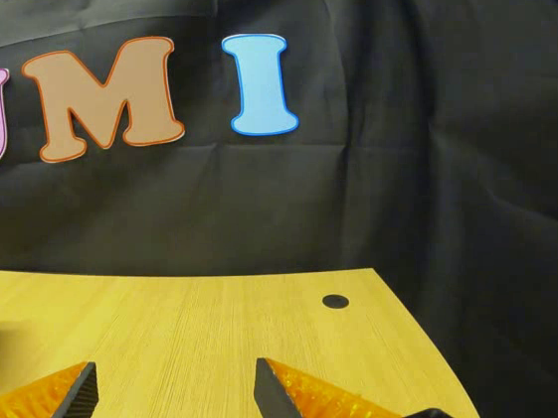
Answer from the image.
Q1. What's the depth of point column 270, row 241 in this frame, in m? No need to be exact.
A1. 0.81 metres from the camera.

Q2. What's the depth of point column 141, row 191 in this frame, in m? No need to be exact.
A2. 0.72 metres from the camera.

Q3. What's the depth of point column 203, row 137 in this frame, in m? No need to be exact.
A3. 0.72 metres from the camera.

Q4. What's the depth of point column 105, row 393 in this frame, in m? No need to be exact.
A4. 0.32 metres from the camera.

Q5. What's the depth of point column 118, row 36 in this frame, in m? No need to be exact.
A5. 0.62 metres from the camera.

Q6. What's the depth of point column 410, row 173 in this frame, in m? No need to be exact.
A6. 0.84 metres from the camera.

